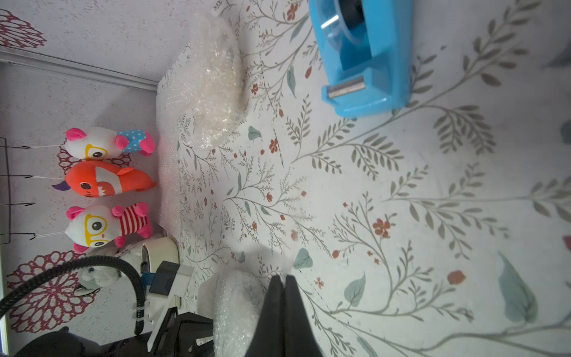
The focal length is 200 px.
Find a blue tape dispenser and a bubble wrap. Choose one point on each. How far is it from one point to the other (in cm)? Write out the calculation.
Blue tape dispenser: at (363, 30), depth ≈ 13.3 cm
Bubble wrap: at (238, 299), depth ≈ 23.3 cm
Gap across the image ≈ 24.9 cm
Depth gap = 23.3 − 13.3 = 10.0 cm
Distance = √(gap across the image² + depth gap²) = √(24.9² + 10.0²) = 26.8 cm
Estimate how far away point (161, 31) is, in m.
0.461
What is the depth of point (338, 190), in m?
0.180
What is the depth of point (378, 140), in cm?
15.3
